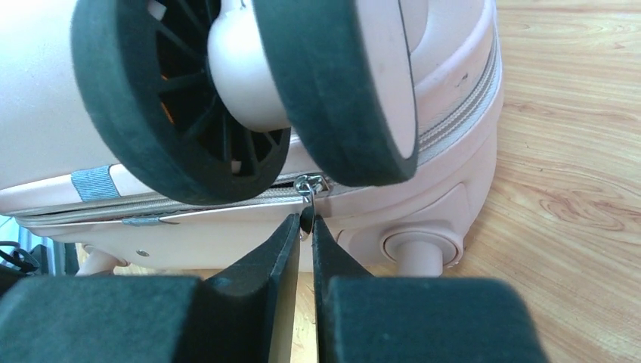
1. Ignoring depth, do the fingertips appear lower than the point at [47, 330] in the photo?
No.
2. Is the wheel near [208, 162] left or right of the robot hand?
To center on the wheel near [208, 162], the arm must translate left.
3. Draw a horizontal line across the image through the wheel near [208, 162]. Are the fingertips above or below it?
The fingertips appear below the wheel near [208, 162] in the image.
